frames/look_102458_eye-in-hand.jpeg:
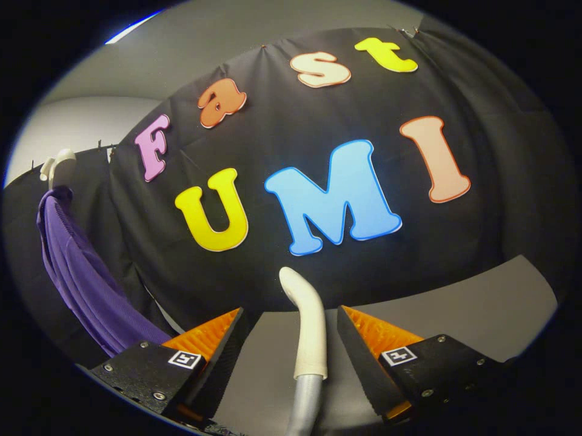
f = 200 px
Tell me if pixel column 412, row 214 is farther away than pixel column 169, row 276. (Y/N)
N.
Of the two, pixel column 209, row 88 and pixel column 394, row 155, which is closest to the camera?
pixel column 394, row 155
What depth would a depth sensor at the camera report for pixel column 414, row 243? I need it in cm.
48.5
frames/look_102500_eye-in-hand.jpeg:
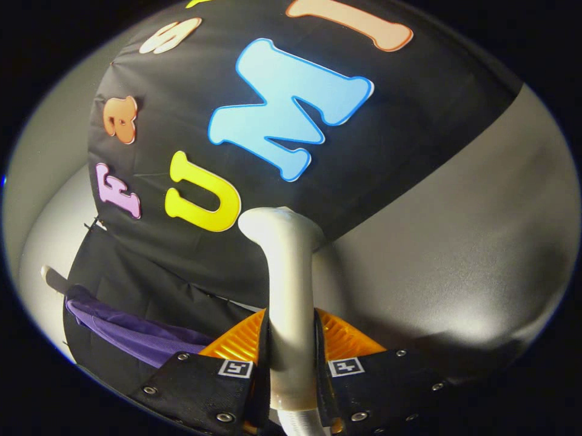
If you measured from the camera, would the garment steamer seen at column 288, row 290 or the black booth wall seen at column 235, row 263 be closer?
garment steamer
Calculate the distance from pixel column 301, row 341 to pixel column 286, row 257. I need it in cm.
6.8
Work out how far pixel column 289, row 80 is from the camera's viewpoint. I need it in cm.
32.0
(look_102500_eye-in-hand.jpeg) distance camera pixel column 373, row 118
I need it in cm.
34.9
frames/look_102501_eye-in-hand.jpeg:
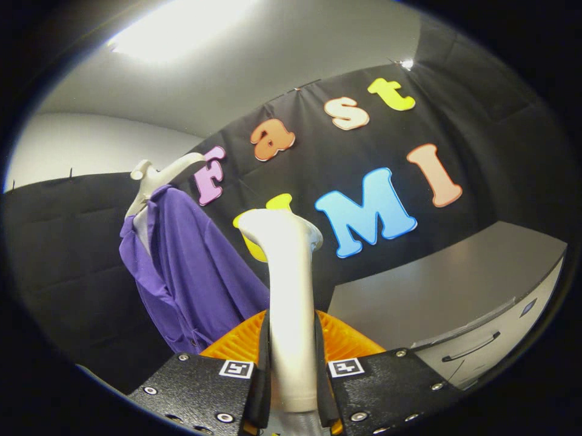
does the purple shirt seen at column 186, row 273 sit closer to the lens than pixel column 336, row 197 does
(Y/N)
Y.
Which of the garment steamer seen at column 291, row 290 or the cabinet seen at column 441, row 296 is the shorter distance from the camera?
garment steamer
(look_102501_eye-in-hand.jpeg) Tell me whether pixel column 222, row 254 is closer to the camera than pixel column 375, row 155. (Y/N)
Y.
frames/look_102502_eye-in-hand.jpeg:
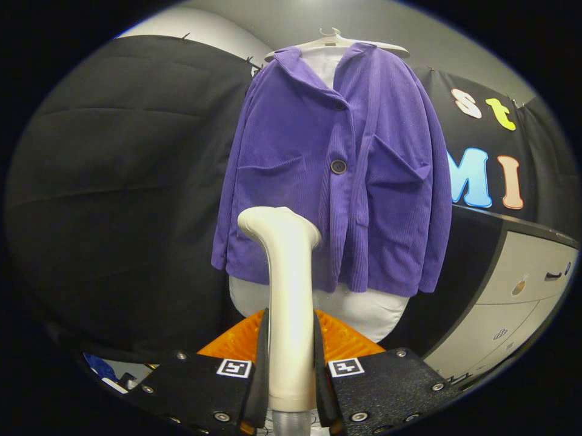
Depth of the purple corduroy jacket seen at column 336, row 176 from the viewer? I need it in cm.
24.9
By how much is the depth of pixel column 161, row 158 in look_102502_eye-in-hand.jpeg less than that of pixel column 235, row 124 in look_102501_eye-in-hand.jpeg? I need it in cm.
37.6
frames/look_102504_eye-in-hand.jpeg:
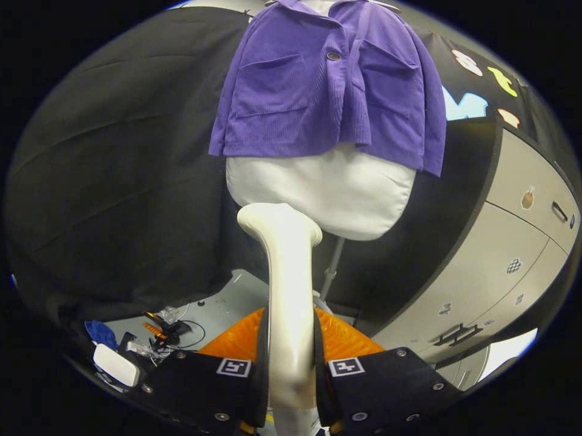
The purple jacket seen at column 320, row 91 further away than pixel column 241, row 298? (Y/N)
N.
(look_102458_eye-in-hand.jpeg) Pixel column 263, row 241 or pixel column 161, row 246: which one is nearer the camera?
pixel column 263, row 241
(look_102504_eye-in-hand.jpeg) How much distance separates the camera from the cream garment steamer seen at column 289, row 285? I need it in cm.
12.4
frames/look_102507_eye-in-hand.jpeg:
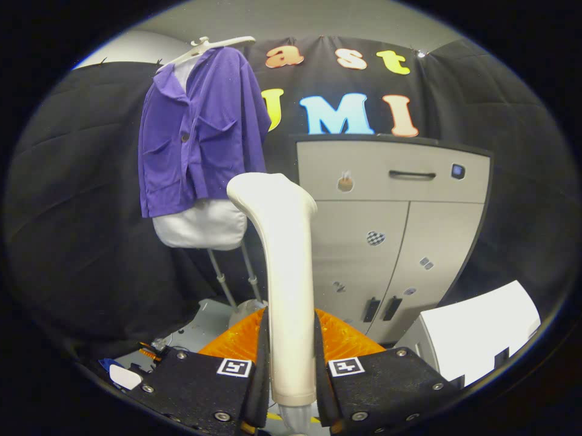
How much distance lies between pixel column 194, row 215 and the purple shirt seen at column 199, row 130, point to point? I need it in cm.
23.9
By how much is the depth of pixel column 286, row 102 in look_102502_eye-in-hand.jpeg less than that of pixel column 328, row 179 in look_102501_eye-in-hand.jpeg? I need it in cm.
52.1
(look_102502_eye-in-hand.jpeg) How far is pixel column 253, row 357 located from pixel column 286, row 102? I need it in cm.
38.2
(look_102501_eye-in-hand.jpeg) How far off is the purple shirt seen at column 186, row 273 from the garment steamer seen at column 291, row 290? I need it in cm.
28.5
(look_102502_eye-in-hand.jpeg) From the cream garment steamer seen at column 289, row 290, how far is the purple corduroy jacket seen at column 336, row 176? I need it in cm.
18.4
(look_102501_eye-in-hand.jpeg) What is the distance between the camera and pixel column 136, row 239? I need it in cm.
39.1
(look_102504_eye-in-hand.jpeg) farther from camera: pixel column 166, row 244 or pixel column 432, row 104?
pixel column 166, row 244
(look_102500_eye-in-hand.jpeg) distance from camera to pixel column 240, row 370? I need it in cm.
5.6
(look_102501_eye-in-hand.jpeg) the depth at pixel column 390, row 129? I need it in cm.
69.2
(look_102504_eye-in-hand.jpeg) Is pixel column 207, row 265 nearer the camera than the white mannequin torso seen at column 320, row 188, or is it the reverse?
white mannequin torso seen at column 320, row 188
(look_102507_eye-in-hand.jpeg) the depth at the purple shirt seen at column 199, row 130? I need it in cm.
39.7
